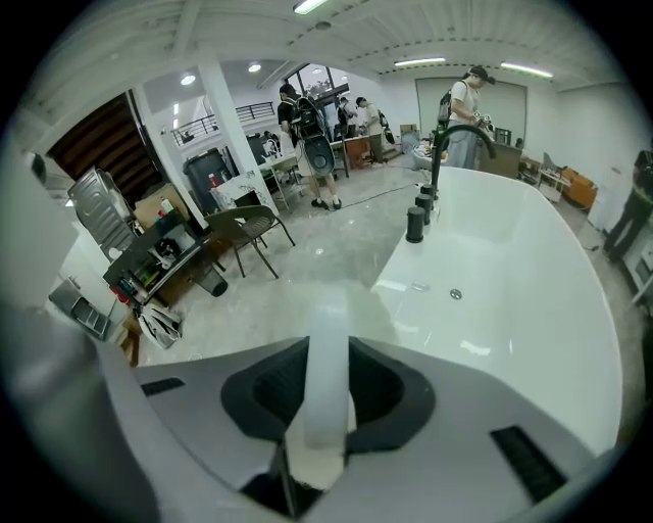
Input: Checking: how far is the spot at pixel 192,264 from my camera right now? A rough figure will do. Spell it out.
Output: one hundred sixty-eight centimetres
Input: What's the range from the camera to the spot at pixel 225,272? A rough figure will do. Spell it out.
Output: one hundred fifty-three centimetres
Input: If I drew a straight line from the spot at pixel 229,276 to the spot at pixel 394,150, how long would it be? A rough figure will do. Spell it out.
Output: five hundred thirty-six centimetres
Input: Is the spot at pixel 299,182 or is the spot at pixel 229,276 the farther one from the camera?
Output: the spot at pixel 299,182
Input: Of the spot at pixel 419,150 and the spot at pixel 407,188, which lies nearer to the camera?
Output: the spot at pixel 407,188
